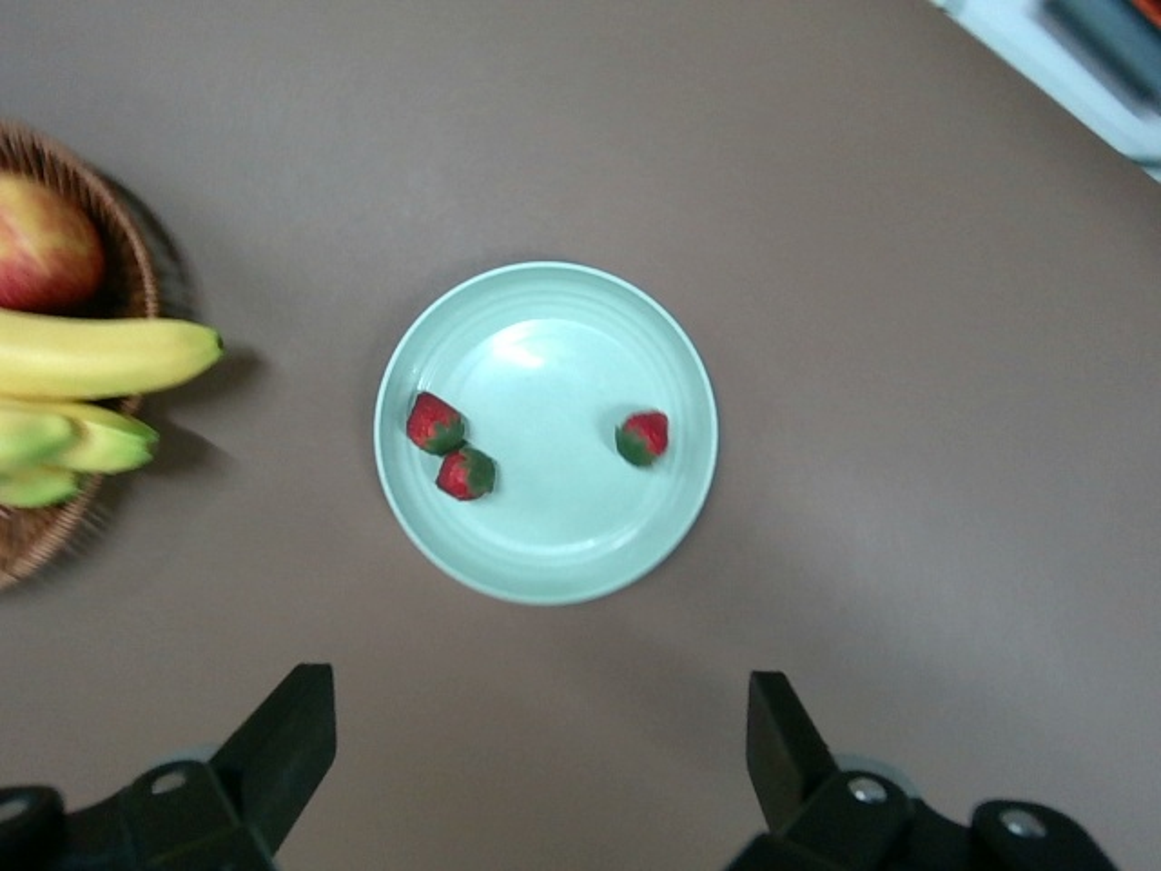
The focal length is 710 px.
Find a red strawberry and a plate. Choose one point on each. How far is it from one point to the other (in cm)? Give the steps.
Red strawberry: pixel (432, 421), depth ≈ 40.3 cm
Plate: pixel (546, 352), depth ≈ 42.2 cm
Difference in the image plane ≈ 7.7 cm
Depth difference = 42.2 − 40.3 = 1.9 cm
Straight-line distance = √(difference in the image plane² + depth difference²) = √(7.7² + 1.9²) = 7.9 cm
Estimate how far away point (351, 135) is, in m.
0.413
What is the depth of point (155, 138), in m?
0.409
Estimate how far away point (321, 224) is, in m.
0.417
